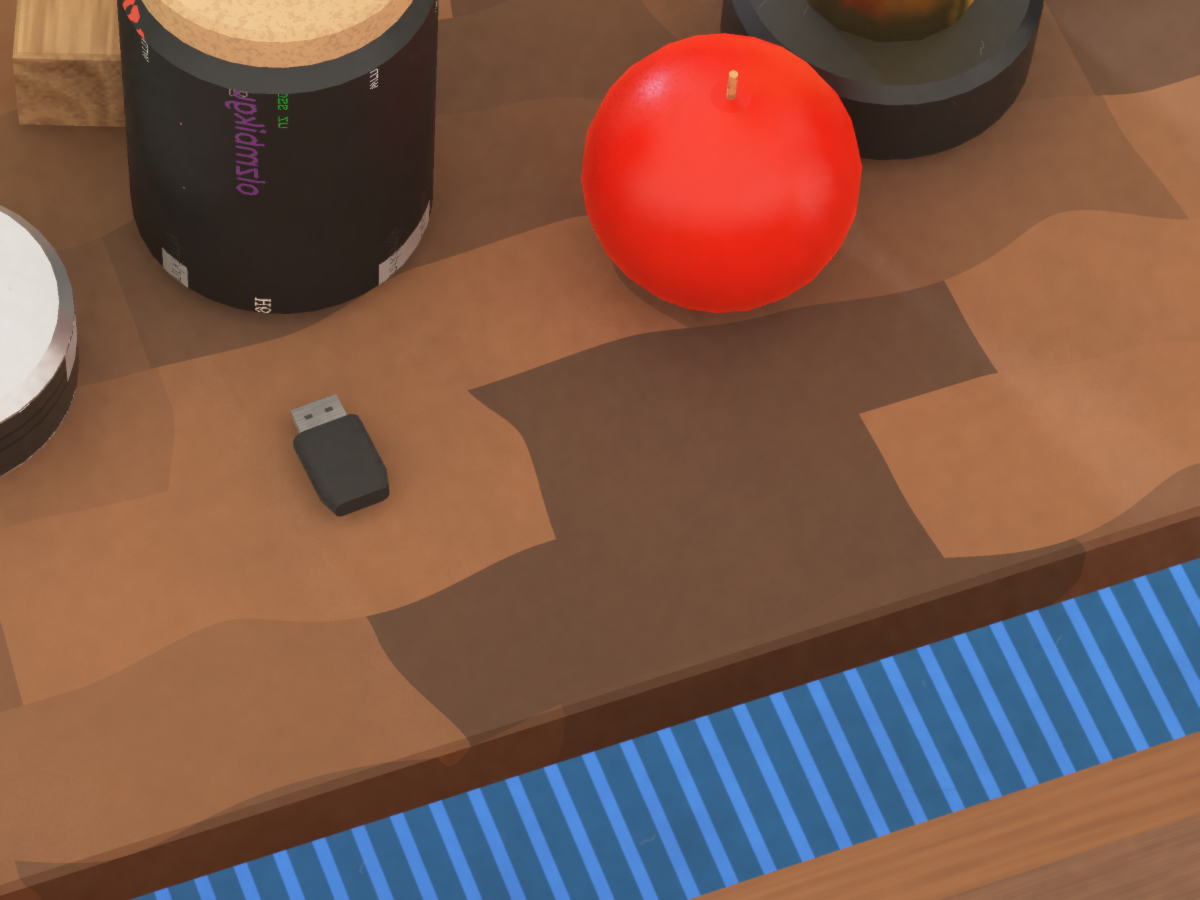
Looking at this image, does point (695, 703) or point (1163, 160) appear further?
point (1163, 160)

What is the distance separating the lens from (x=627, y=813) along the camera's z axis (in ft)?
7.180

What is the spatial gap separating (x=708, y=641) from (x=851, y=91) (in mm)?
173

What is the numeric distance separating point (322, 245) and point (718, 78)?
0.393ft

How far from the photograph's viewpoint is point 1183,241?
1.303 metres

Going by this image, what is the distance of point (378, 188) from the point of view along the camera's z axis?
4.045ft

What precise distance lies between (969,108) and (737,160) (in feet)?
0.338

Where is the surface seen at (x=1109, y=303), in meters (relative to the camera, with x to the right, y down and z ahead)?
(0.148, -0.042, 1.290)

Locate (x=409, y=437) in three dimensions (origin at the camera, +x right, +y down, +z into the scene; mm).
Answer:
(-54, -4, 1254)

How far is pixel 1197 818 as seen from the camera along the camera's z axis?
105.5 cm

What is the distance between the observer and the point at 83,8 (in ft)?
4.217

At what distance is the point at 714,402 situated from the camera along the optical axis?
1265 millimetres

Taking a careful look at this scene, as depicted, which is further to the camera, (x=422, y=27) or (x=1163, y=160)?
(x=1163, y=160)

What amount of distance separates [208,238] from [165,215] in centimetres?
1.5

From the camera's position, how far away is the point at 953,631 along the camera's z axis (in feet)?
4.125

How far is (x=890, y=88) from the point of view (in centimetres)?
128.4
